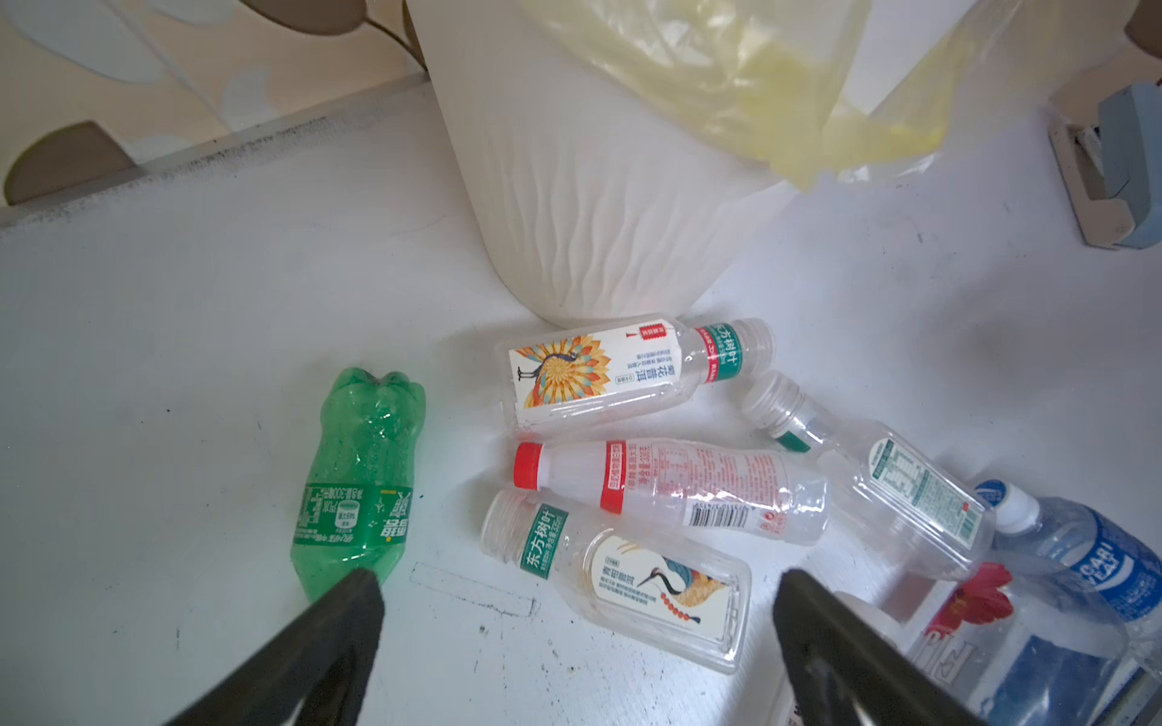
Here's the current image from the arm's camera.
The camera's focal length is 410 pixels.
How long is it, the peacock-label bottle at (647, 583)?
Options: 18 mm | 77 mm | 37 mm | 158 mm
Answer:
158 mm
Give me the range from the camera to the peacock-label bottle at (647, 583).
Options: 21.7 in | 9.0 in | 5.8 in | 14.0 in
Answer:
9.0 in
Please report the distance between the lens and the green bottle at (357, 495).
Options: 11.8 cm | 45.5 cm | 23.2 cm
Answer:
23.2 cm
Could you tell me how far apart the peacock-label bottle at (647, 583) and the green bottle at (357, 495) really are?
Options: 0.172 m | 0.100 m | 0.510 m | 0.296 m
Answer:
0.172 m
